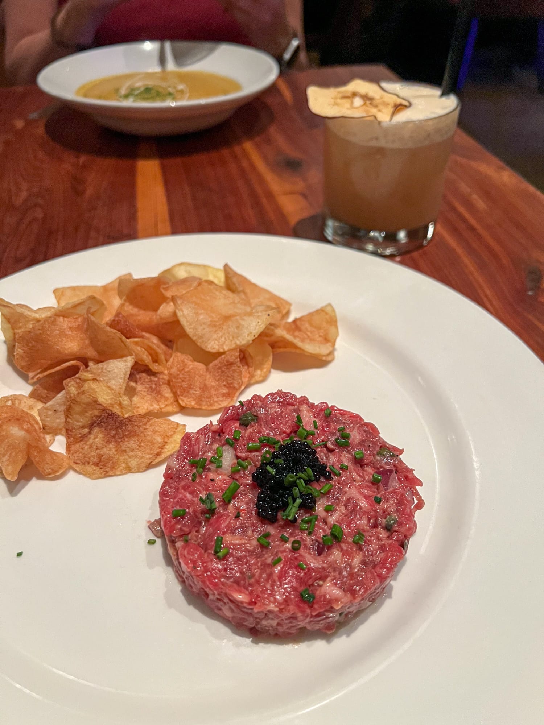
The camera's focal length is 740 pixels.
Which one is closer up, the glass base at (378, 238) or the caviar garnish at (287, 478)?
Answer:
caviar garnish
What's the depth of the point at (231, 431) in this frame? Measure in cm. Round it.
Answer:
34
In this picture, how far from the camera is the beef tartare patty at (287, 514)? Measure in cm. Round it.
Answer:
30
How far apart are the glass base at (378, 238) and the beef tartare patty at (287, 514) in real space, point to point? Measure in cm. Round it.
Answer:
23
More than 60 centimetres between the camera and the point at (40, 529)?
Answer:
no
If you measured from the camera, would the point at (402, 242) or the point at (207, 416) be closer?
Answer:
point at (207, 416)
